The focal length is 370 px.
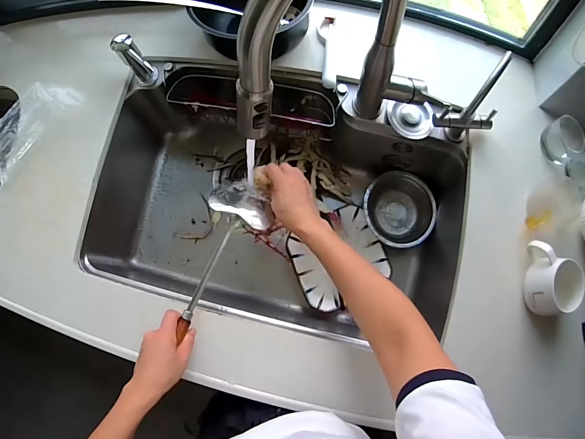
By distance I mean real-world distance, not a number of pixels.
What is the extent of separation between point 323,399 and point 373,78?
1.577ft

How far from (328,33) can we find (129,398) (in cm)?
65.3

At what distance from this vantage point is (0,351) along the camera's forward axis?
170.8 cm

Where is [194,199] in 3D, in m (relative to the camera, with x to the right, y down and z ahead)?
(-0.212, -0.045, 0.795)

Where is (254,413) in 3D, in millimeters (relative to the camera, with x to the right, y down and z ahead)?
(-46, 285, 496)

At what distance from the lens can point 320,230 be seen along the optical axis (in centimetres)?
52.7

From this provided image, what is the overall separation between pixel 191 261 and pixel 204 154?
0.798ft

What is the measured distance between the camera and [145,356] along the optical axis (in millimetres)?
444

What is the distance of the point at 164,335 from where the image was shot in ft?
1.507

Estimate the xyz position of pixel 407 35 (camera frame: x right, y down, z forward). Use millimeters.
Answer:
(207, -306, 557)

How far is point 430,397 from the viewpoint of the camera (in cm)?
28.2

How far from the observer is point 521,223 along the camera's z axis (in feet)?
1.783

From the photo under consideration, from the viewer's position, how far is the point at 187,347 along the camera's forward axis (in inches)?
18.91

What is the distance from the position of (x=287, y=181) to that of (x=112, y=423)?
0.422m

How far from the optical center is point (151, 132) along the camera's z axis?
2.504 feet

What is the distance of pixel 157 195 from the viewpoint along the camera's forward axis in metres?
0.792
